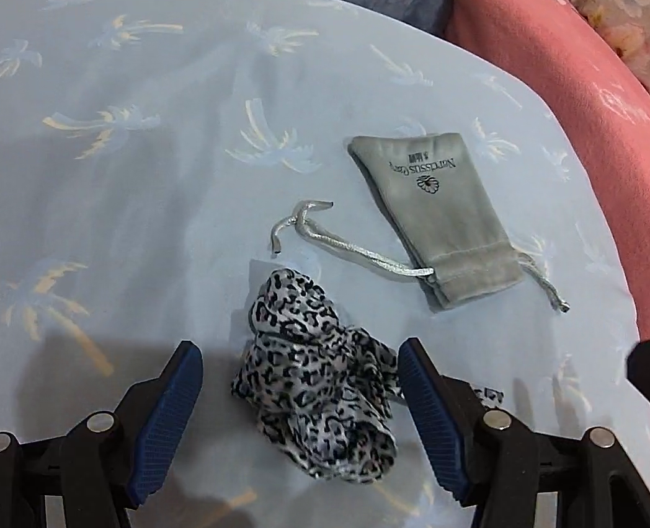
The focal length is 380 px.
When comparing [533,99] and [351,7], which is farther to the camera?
[533,99]

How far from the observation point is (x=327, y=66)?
0.216 m

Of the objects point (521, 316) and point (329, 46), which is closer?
point (521, 316)

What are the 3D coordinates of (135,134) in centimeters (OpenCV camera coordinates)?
(-8.5, -5.8, 14.9)

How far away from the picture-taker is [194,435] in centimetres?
11.2

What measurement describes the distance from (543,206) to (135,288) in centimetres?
26.1

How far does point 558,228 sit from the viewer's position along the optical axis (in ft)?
0.792

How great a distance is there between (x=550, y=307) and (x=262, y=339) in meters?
0.177

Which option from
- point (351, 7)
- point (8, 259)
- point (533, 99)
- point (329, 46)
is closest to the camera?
point (8, 259)

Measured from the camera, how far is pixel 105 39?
6.61 inches

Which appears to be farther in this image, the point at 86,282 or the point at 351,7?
the point at 351,7

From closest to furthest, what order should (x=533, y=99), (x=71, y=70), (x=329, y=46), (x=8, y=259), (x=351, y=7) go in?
(x=8, y=259) < (x=71, y=70) < (x=329, y=46) < (x=351, y=7) < (x=533, y=99)

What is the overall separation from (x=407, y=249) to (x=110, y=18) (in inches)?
8.96

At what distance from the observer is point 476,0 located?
44.8cm

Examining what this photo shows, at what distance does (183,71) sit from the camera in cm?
17.4

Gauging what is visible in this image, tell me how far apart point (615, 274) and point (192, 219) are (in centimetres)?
32.5

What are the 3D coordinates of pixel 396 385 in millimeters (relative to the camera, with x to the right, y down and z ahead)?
(26, 45, 134)

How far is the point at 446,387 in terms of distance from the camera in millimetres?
92

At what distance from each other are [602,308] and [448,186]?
15.9 centimetres

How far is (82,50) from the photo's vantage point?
0.523 ft

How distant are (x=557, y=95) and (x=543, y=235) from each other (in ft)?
0.999

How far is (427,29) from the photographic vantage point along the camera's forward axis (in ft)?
1.787

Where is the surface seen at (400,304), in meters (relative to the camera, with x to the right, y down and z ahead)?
(0.033, 0.018, 0.163)
